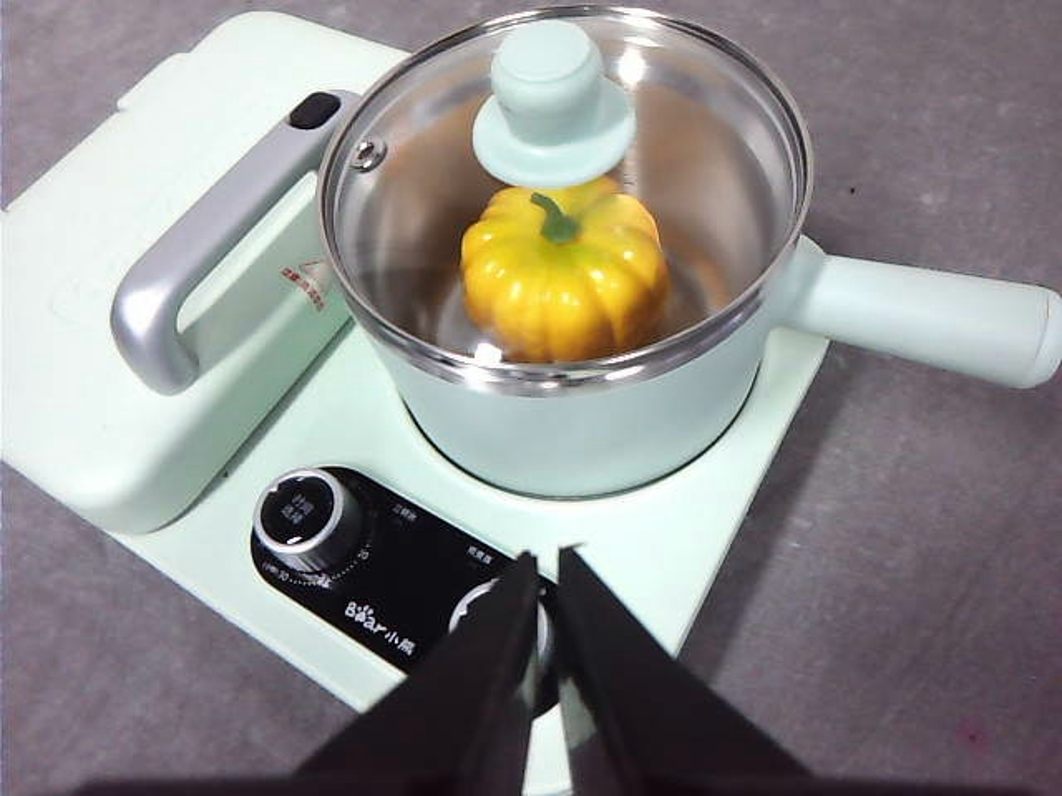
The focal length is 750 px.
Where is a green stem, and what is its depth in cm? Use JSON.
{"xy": [558, 228], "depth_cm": 27.5}
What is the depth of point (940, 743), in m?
0.273
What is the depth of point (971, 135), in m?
0.418
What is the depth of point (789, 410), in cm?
28.7
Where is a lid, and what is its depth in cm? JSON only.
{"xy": [609, 277], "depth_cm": 26.7}
